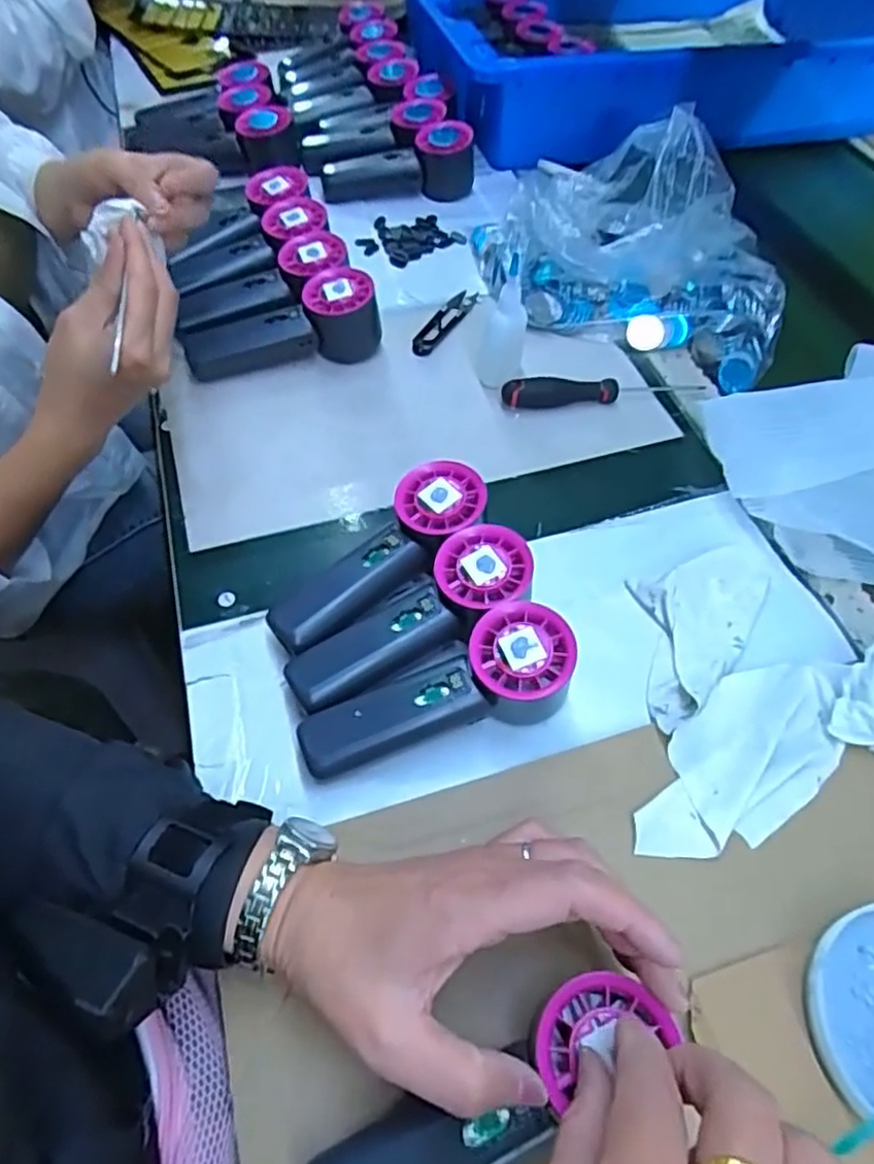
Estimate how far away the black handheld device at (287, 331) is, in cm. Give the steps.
Edges: (182, 345), (378, 309)
Physical size ≈ 16.1 cm
Size in the image = sqrt((378 - 182)^2 + (345 - 309)^2) = 199 px
Focal length ≈ 700 px
Depth = focal length * physical size / size in the image = 700 * 16.1 / 199 = 56.6 cm
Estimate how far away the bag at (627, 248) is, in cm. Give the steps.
Edges: (625, 140), (749, 391)
Physical size ≈ 24.4 cm
Size in the image = sqrt((749 - 625)^2 + (391 - 140)^2) = 280 px
Depth = focal length * physical size / size in the image = 700 * 24.4 / 280 = 61.0 cm
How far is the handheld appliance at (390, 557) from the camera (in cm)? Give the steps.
Edges: (285, 649), (472, 468)
Physical size ≈ 16.2 cm
Size in the image = sqrt((472 - 285)^2 + (649 - 468)^2) = 260 px
Depth = focal length * physical size / size in the image = 700 * 16.2 / 260 = 43.6 cm
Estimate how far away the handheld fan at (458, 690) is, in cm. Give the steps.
Edges: (298, 726), (578, 648)
Physical size ≈ 16.0 cm
Size in the image = sqrt((578 - 298)^2 + (726 - 648)^2) = 291 px
Depth = focal length * physical size / size in the image = 700 * 16.0 / 291 = 38.5 cm
